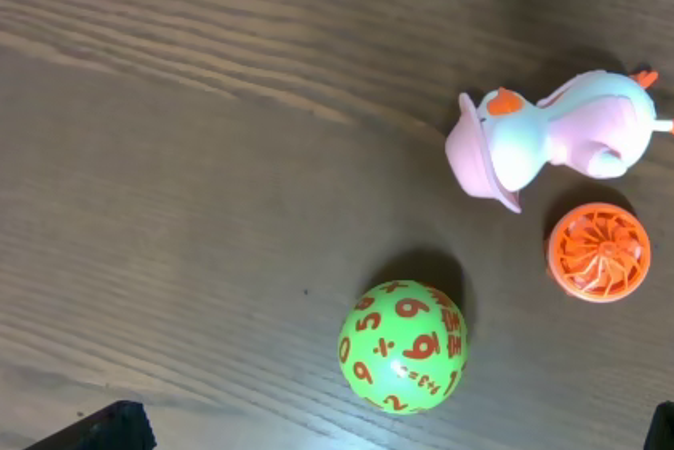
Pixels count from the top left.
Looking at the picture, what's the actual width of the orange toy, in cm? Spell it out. five centimetres
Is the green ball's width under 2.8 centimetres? nope
